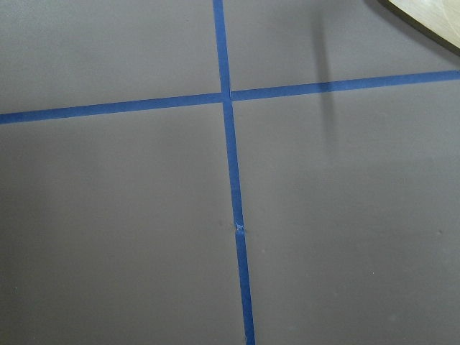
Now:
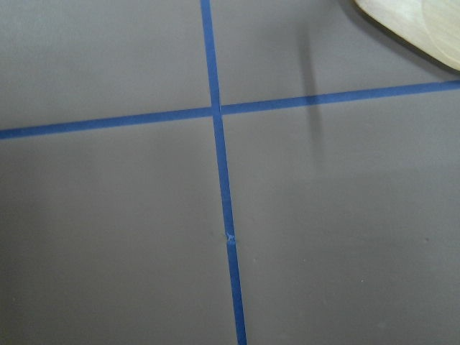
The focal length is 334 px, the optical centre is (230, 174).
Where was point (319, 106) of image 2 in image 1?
[332, 93]
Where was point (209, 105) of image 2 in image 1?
[219, 91]
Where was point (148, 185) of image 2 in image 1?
[155, 172]
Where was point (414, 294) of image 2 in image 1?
[425, 287]
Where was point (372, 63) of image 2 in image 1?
[388, 49]
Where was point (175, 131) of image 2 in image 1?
[183, 118]
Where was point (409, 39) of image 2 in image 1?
[427, 24]
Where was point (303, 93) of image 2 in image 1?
[316, 80]
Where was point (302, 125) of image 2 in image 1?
[315, 113]
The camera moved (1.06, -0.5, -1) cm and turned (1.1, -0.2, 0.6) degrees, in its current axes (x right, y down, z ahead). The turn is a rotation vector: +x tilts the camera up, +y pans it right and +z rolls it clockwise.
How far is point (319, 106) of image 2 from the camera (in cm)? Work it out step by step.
Match in image 1: (332, 93)
Lens distortion: small
With the camera's turn undone = (332, 93) rotated by (-1.1, 0.2, -0.6) degrees = (332, 99)
Shift in x = 332 - 319 = 13 px
Pixels from centre = 332 - 230 = 102 px
Depth = (focal length · move right - pixels from centre · move ahead) / shift = (334 · 1.06 - 102 · (-1)) / 13 = (354.04 - (-102)) / 13 = 456.04 / 13 = 35.1 cm
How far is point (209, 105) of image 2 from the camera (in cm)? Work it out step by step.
Match in image 1: (219, 91)
Lens distortion: small
With the camera's turn undone = (219, 91) rotated by (-1.1, 0.2, -0.6) degrees = (219, 98)
Shift in x = 219 - 209 = 10 px
Pixels from centre = 219 - 230 = -11 px
Depth = (focal length · move right - pixels from centre · move ahead) / shift = (334 · 1.06 - (-11) · (-1)) / 10 = (354.04 - 11) / 10 = 343.04 / 10 = 34.3 cm
